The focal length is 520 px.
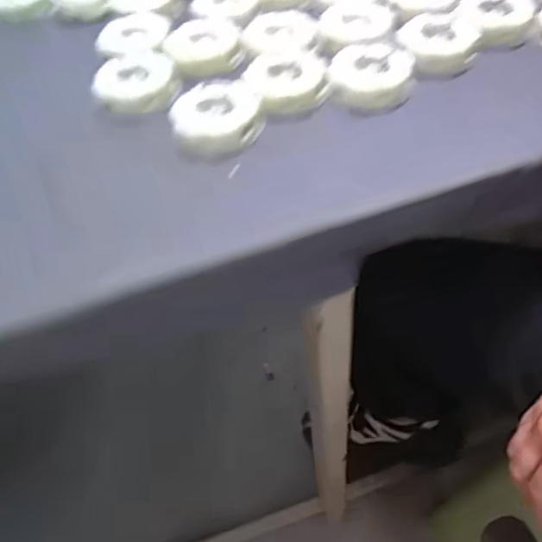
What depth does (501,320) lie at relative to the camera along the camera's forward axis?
58.0cm

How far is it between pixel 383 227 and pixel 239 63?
0.654 feet

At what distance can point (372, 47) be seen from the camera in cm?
40.5

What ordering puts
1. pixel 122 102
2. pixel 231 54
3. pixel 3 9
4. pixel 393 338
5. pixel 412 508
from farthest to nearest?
1. pixel 412 508
2. pixel 393 338
3. pixel 3 9
4. pixel 231 54
5. pixel 122 102

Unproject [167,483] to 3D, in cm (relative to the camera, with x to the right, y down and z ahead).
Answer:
(-18.3, 37.4, 91.8)

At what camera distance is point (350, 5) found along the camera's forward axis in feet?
1.510

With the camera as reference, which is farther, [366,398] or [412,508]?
[412,508]

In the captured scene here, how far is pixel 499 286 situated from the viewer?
1.859 feet

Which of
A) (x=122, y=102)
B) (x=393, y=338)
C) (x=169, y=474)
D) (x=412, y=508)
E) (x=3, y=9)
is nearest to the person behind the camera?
(x=122, y=102)

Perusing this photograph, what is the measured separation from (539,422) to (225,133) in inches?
11.76

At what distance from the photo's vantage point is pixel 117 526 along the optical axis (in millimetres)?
921

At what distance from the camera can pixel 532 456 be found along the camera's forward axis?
14.48 inches

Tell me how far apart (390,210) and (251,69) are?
164 millimetres

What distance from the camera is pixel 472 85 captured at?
16.01 inches

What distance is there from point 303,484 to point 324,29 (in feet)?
2.499

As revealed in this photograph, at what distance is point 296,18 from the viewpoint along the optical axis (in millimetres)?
445

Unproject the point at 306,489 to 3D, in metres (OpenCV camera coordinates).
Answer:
(0.063, 0.387, 0.925)

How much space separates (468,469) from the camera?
83.3 cm

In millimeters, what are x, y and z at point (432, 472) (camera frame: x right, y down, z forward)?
(261, 325, 843)

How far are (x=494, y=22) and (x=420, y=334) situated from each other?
335 mm

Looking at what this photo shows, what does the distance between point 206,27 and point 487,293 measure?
0.395 metres

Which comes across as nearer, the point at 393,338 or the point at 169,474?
the point at 393,338

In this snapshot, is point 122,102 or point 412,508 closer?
point 122,102
